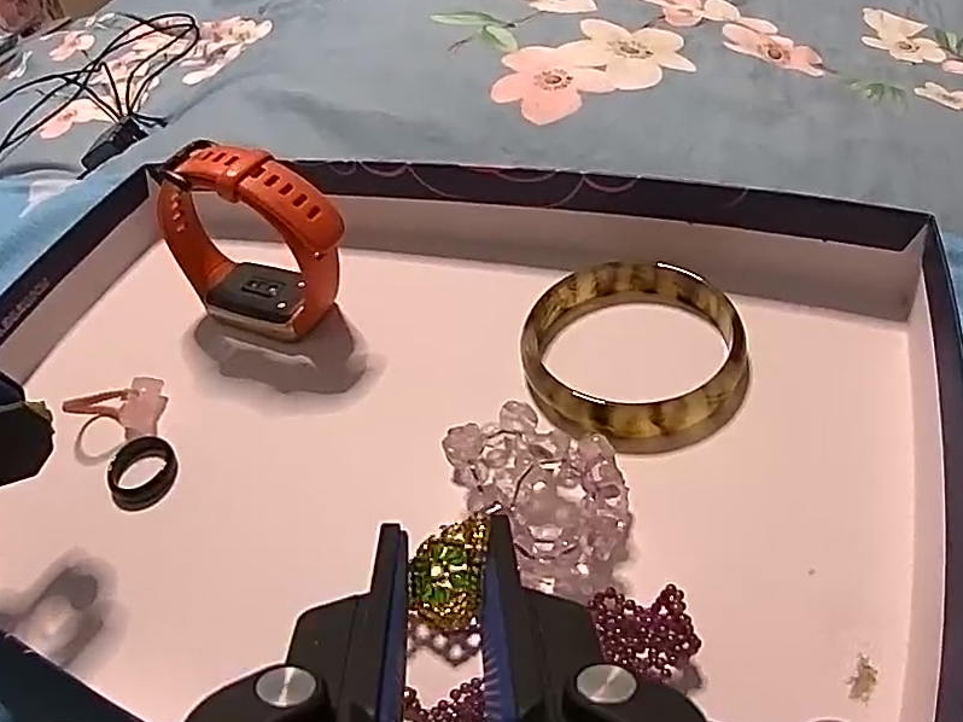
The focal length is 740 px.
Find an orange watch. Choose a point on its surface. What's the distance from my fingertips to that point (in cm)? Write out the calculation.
Where the fingertips would meet: at (443, 568), depth ≈ 12.9 cm
Orange watch: at (268, 298), depth ≈ 23.6 cm
Forward = object depth − fingertip depth = 23.6 − 12.9 = 10.7 cm
Right of the fingertips ≈ -5.6 cm
Down from the fingertips ≈ -5.8 cm
Straight-line distance = √(forward² + right² + down²) = √(10.7² + (-5.6)² + (-5.8)²) = 13.4 cm
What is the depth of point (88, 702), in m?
0.154
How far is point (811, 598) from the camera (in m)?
0.141
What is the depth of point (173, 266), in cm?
28.4
